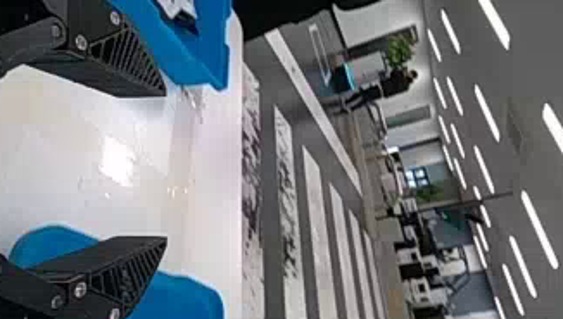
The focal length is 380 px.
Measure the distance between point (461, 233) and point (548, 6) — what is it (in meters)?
7.385

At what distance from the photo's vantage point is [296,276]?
2.953 m

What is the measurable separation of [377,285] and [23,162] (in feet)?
21.209

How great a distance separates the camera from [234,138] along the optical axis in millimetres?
750

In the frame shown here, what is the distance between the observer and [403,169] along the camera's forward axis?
947.7 centimetres

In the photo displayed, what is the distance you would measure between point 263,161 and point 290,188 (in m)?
0.569

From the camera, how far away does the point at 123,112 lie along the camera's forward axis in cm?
47.9

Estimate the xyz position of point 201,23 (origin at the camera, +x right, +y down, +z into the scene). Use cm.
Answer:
(-14.8, -25.2, 69.8)

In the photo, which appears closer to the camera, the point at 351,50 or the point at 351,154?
the point at 351,154

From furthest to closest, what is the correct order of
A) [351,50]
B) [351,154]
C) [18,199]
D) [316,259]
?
[351,50]
[351,154]
[316,259]
[18,199]

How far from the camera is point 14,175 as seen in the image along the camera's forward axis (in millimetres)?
329

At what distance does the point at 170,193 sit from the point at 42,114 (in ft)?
0.626

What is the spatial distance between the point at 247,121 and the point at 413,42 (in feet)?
22.492

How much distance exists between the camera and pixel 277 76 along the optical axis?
13.336 ft

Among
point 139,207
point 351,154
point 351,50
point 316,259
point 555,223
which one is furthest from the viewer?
point 351,50

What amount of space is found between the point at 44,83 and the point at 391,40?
9.010 metres

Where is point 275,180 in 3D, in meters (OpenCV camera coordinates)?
(-0.048, 0.172, 3.114)

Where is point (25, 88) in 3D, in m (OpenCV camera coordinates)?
(-0.246, -0.068, 0.364)

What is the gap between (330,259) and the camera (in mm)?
3930

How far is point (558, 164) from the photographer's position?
15.049 ft

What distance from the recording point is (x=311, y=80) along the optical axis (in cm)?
570.8

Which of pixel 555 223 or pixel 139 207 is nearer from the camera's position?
pixel 139 207
